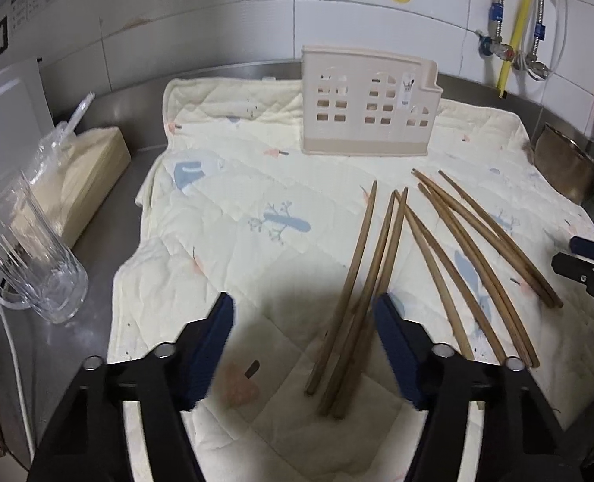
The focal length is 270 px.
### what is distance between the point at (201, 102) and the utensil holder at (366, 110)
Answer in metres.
0.241m

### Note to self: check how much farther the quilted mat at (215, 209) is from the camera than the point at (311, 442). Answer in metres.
My estimate is 0.140m.

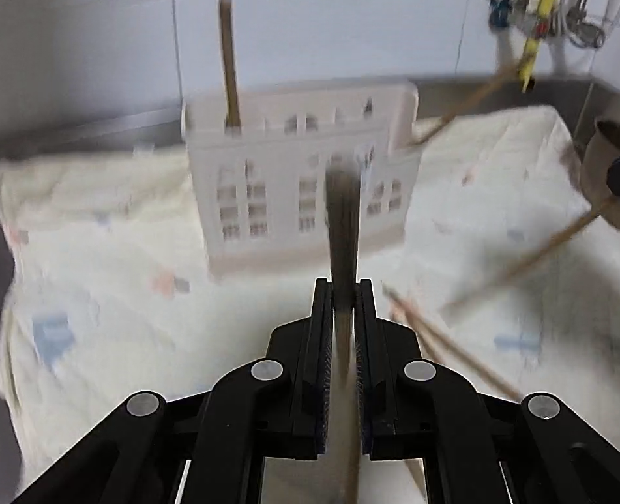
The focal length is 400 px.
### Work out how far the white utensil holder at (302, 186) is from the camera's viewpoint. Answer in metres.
0.300m.

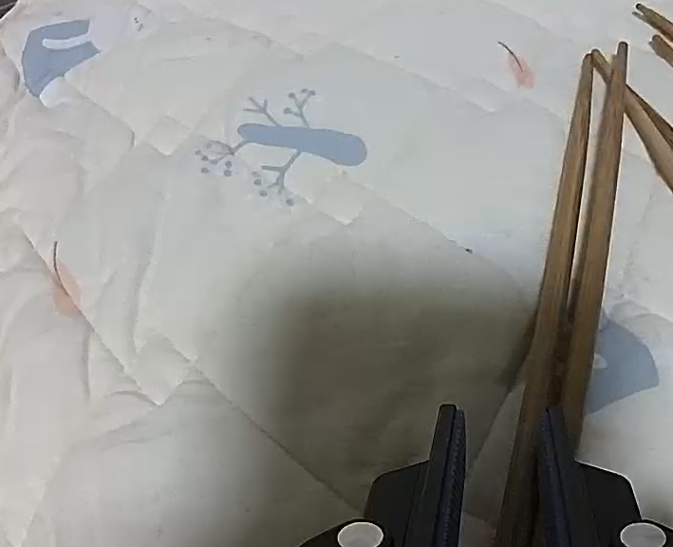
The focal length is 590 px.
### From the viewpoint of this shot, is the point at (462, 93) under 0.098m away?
no

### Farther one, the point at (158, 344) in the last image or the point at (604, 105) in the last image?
The farther one is the point at (604, 105) in the last image.

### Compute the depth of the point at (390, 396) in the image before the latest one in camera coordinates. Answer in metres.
0.076m.

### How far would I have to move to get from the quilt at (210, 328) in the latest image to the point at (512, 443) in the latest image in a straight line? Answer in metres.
0.084m or so.

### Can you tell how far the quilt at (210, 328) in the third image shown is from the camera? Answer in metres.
Roughly 0.156m.

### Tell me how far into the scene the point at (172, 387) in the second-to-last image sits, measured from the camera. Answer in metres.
0.274m or so.

